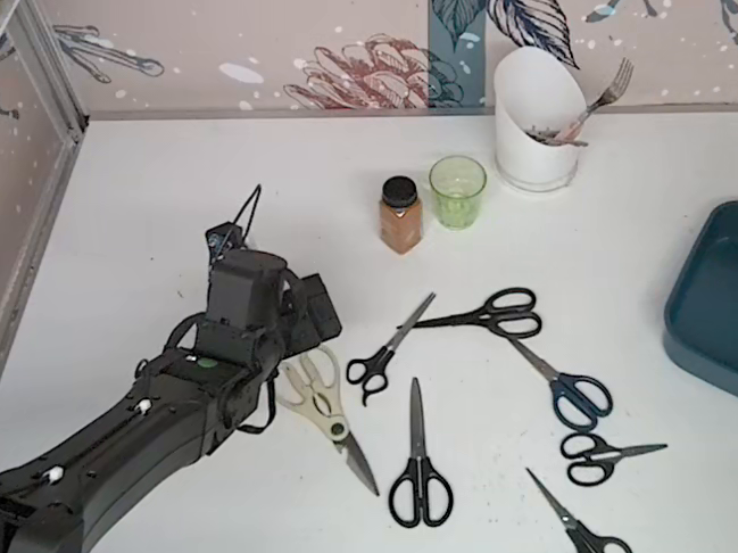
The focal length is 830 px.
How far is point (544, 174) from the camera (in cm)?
111.5
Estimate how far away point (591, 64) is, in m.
1.222
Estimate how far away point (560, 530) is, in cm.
84.8
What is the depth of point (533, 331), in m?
0.991
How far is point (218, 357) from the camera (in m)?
0.698
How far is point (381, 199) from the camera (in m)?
1.016
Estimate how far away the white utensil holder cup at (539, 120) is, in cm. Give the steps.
Actual size ≈ 19.0 cm
Edge pixels: (539, 49), (539, 191)
Size in pixels = 191 - 49 = 142 px
Distance from the camera = focal length · actual size / size in pixels = 830 · 19.0 / 142 = 111.1 cm
